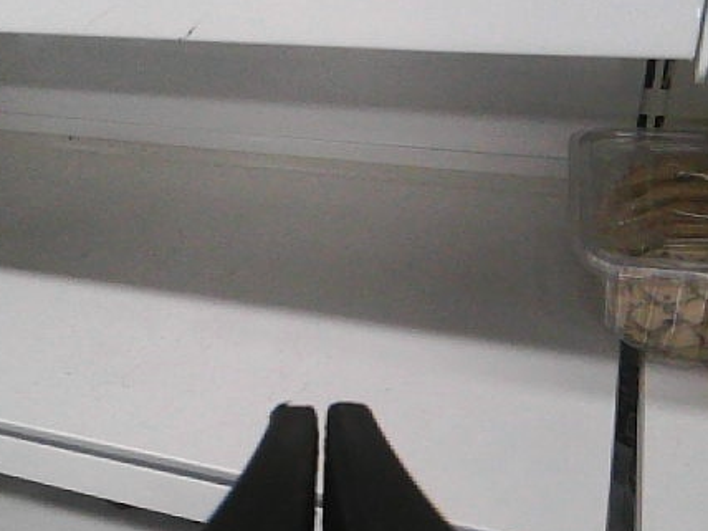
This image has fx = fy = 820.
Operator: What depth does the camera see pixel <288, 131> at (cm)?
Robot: 72.9 cm.
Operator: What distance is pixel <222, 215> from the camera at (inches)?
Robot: 26.7 in.
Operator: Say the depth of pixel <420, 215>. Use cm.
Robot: 65.3 cm.
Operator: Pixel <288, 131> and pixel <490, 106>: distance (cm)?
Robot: 18.2 cm.
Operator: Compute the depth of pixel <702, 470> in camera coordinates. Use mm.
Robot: 440 mm.
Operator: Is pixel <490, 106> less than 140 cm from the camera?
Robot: Yes.
